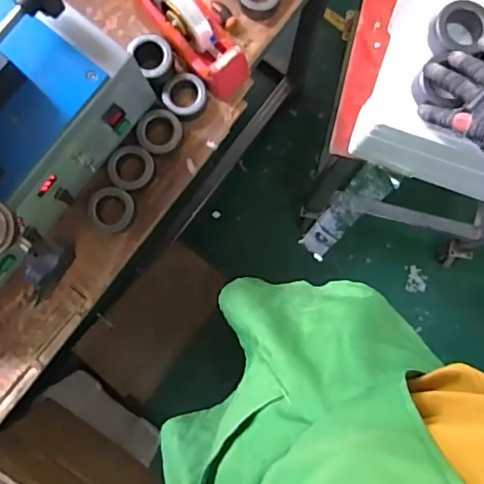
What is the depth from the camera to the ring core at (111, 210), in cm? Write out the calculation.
Edges: (87, 210), (136, 210)
Actual span across the view ≈ 7.5 cm
Span in pixels = 136 − 87 = 49 px
Focal length ≈ 520 px
Depth = focal length × actual span ÷ span in pixels = 520 × 7.5 ÷ 49 = 79.6 cm
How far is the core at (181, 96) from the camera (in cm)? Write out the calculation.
Edges: (169, 79), (202, 112)
Actual span across the view ≈ 7.3 cm
Span in pixels = √((202 − 169)² + (112 − 79)²) = 47 px
Depth = focal length × actual span ÷ span in pixels = 520 × 7.3 ÷ 47 = 80.8 cm
